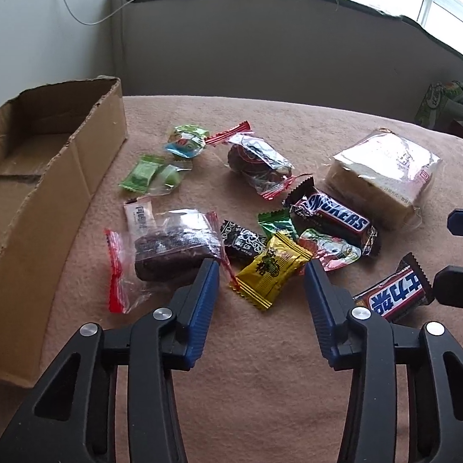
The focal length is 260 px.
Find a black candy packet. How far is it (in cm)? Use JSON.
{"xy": [244, 244], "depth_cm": 16.2}
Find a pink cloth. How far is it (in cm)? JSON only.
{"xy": [261, 398], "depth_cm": 10.2}
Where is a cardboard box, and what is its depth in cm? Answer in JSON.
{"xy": [58, 140], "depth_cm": 21.2}
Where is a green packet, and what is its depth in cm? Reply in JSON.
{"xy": [279, 220], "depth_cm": 17.6}
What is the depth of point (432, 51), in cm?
65.0
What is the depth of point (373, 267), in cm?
17.0
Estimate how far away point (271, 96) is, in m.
0.748
